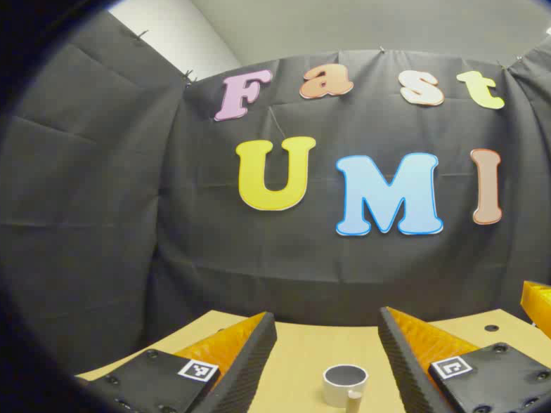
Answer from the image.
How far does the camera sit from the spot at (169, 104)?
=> 95.3 centimeters.
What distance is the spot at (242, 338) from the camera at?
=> 9.7 centimeters.
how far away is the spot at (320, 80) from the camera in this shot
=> 71.1 centimeters.
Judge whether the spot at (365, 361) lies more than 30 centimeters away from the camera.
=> Yes.
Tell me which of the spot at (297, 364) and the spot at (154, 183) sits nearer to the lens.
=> The spot at (297, 364).
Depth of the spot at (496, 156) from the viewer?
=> 45.2 centimeters.
